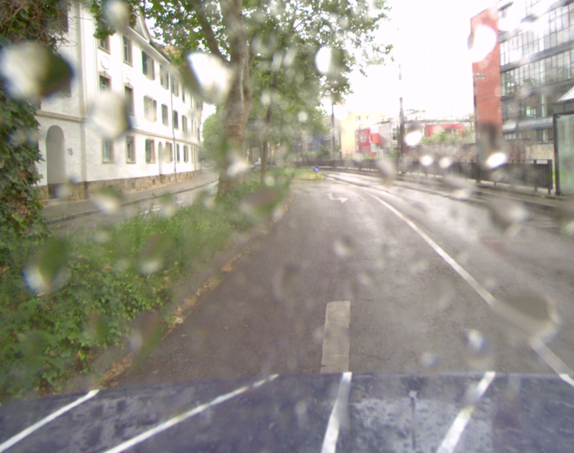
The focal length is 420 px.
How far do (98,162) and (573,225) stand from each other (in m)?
21.1

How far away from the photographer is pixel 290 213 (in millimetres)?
12874

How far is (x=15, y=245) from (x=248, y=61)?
9.34 metres

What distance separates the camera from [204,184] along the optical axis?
35.6m

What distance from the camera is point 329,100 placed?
61.4 feet

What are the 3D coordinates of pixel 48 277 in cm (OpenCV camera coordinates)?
(-189, 38, 386)

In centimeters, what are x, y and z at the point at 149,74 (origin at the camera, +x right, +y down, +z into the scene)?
(-964, -1085, 3057)

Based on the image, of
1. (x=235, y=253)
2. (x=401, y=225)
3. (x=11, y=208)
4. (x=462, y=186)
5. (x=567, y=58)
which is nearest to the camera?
(x=11, y=208)

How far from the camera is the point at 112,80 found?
936 inches

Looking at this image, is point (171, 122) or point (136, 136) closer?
point (136, 136)

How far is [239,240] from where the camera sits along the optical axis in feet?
27.2

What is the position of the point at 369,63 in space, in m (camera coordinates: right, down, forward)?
(3.63, -7.11, 17.47)

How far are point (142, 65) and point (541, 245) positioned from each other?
91.7 feet

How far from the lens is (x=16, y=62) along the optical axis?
3595 millimetres

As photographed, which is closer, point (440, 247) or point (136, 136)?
point (440, 247)

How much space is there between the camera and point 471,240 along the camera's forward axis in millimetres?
7766

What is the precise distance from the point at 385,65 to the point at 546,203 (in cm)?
929

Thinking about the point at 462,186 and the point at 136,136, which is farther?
the point at 136,136

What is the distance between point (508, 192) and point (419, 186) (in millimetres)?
7685

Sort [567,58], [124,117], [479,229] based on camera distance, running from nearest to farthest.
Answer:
[479,229]
[124,117]
[567,58]

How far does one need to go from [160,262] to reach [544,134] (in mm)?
40606

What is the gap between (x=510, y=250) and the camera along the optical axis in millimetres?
6890

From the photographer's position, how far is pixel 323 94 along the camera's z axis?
19255mm
